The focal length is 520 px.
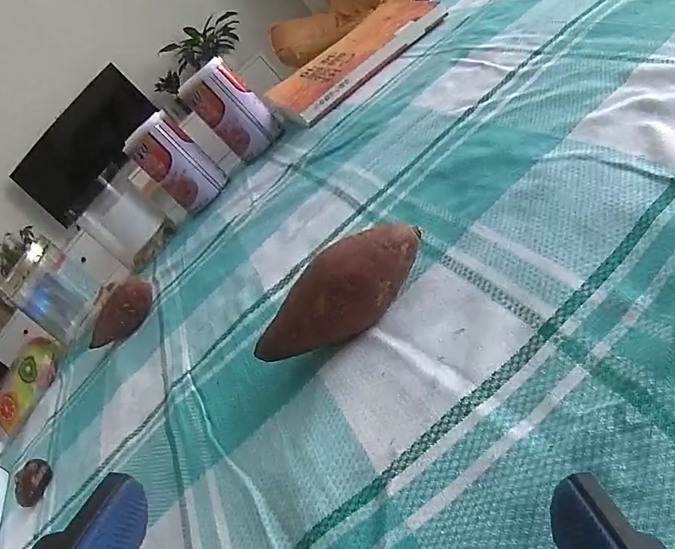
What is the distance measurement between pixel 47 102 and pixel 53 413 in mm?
2700

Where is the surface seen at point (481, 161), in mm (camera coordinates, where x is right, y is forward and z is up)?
(79, 279, 64)

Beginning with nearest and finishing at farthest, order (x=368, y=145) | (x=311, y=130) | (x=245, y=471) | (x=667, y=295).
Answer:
1. (x=667, y=295)
2. (x=245, y=471)
3. (x=368, y=145)
4. (x=311, y=130)

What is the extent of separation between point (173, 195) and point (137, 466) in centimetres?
36.0

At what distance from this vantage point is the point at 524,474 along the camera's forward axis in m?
0.140

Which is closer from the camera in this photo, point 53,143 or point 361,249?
point 361,249

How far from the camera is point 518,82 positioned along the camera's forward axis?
31.8 cm

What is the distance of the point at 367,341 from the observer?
23.5 centimetres

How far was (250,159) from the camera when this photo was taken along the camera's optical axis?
594mm

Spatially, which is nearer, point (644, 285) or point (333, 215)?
point (644, 285)

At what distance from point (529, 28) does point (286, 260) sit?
26.6 centimetres

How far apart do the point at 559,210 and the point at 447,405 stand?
10.0 centimetres

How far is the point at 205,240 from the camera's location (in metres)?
0.494

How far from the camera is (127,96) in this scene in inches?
103.89

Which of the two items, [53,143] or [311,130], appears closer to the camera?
[311,130]

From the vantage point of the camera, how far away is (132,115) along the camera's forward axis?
2686 millimetres

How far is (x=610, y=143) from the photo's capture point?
0.716 ft

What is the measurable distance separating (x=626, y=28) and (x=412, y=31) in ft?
0.910

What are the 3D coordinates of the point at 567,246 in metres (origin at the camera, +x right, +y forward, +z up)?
(0.091, 0.194, 0.013)

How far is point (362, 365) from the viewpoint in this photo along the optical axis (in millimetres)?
225

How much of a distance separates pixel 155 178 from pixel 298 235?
11.20 inches

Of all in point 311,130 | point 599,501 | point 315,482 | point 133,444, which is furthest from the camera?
point 311,130

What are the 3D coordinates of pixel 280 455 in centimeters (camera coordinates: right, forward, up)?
(-2.5, 21.8, -7.8)
